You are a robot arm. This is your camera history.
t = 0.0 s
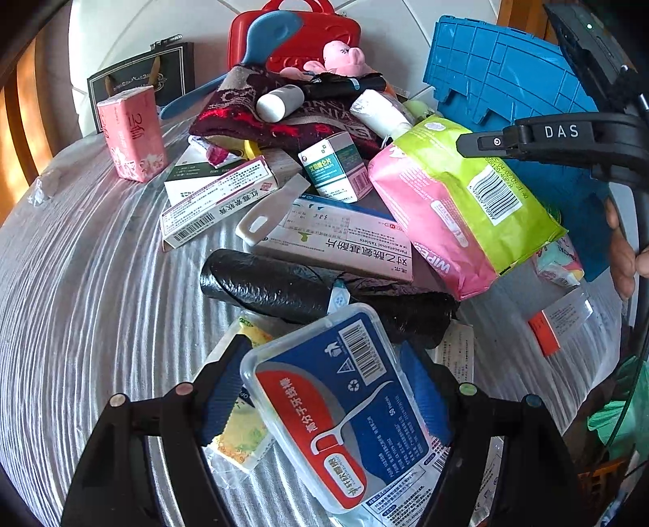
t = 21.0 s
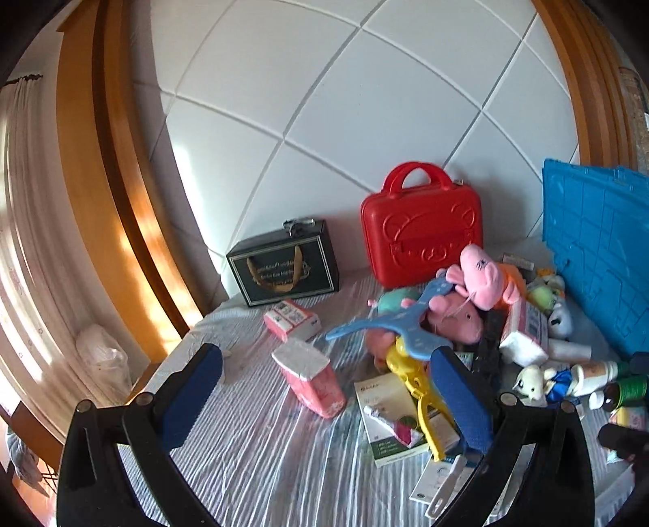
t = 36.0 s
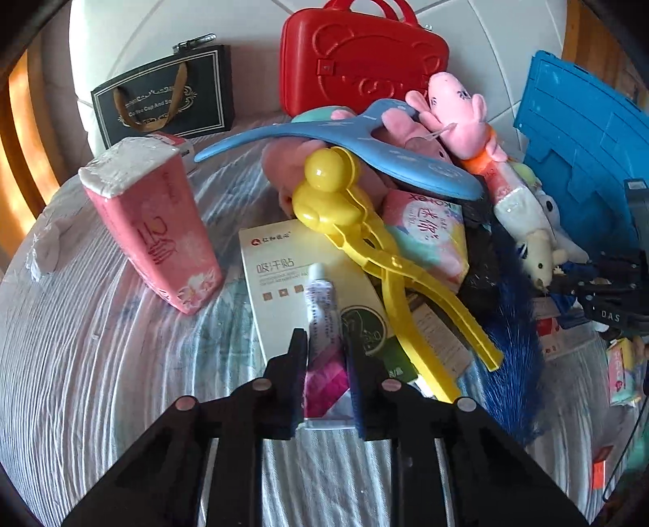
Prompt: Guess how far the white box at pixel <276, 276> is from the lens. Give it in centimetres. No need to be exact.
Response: about 15 centimetres

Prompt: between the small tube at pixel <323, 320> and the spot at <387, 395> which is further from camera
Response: the small tube at pixel <323, 320>

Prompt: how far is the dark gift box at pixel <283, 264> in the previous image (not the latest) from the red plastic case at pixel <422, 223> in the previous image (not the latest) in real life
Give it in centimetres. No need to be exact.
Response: about 36 centimetres

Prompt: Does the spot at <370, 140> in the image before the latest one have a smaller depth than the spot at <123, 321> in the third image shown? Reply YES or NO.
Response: NO

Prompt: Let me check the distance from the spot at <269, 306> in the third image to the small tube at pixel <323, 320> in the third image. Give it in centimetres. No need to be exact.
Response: about 4 centimetres

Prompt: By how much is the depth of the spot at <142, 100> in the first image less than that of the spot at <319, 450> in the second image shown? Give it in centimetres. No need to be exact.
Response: 14 centimetres

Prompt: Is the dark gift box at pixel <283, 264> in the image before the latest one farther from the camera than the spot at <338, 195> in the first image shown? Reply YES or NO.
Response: YES

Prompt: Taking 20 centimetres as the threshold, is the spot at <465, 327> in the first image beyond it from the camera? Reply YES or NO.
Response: NO

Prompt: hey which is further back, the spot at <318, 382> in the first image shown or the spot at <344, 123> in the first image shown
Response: the spot at <344, 123> in the first image shown

